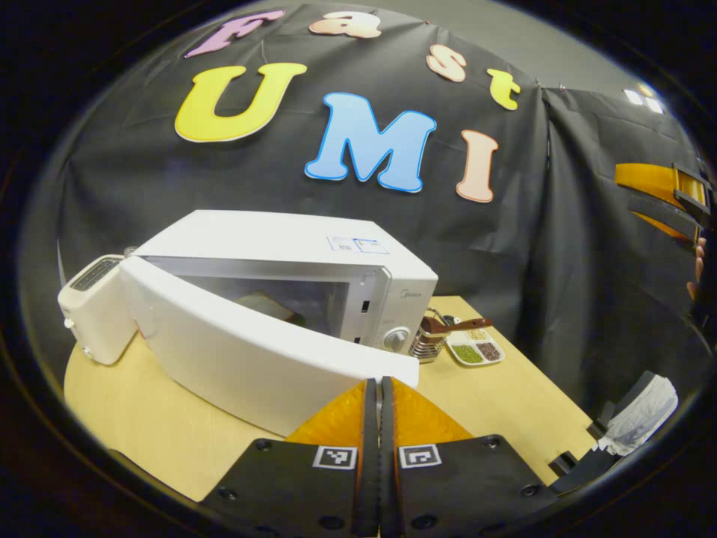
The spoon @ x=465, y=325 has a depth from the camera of 41.0 centimeters.
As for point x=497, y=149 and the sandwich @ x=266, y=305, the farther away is point x=497, y=149.
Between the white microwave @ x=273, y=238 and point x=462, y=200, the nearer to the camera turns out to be the white microwave @ x=273, y=238.
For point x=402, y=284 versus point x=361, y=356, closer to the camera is point x=361, y=356.
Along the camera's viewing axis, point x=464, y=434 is 6.9 centimeters out.
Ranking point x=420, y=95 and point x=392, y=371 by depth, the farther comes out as point x=420, y=95.
